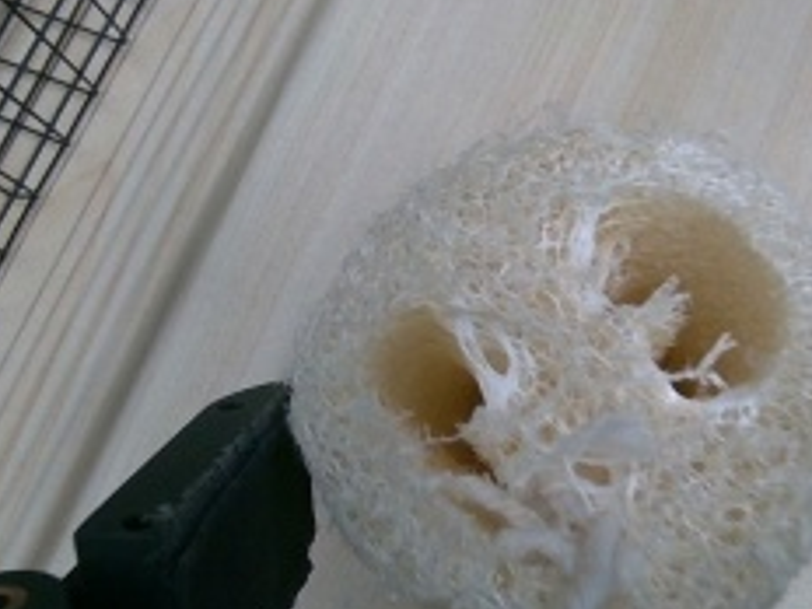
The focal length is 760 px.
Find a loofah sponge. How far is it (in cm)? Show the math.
Pixel: (586, 365)
Edges: (451, 607), (735, 166)
Apparent size = sqrt((735 - 451)^2 + (607 - 166)^2) = 525 px
Physical size: about 5.7 cm
Depth = focal length * physical size / apparent size = 760 * 5.7 / 525 = 8.3 cm
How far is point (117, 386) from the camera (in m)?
0.16
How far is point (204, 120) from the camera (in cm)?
16.6
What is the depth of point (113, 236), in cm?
16.2
